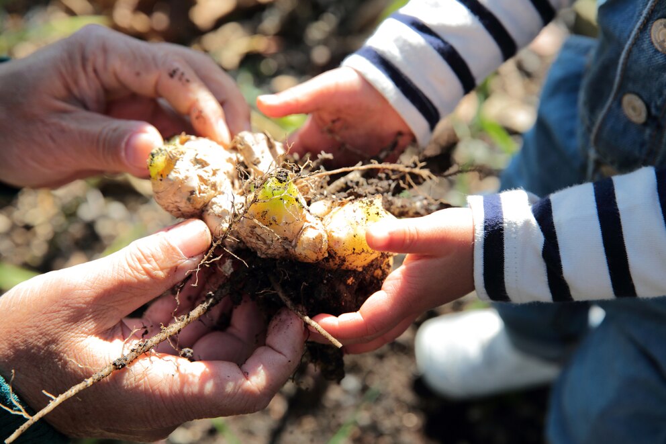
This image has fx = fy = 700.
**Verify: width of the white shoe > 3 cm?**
yes

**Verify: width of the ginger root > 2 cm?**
yes

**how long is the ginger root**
approx. 10.8 cm

